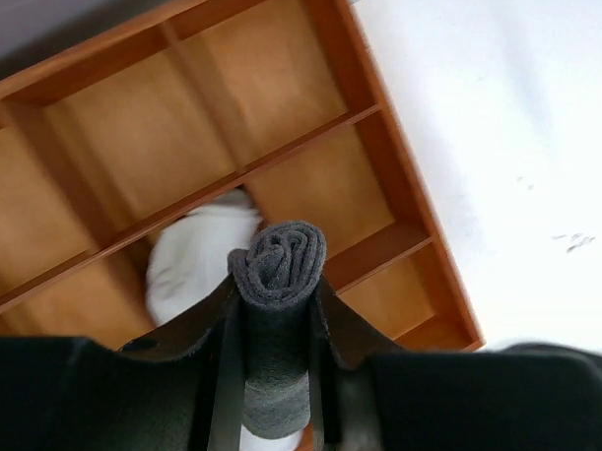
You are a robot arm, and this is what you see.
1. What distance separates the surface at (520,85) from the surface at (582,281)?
178mm
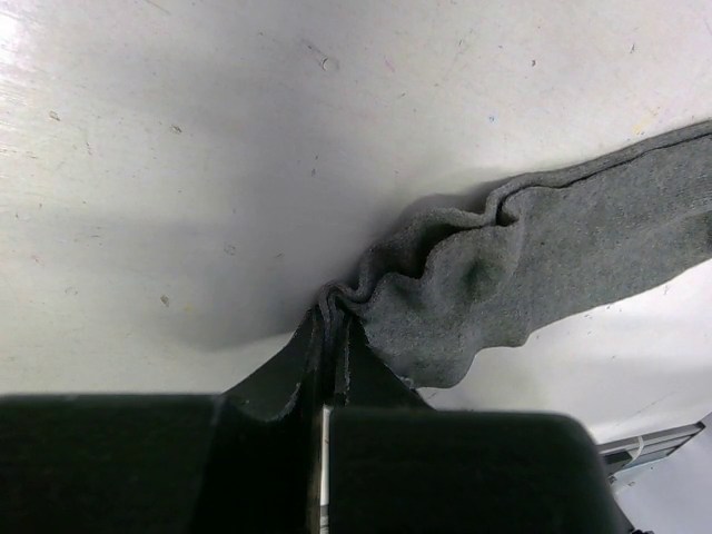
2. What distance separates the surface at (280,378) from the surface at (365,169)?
61mm
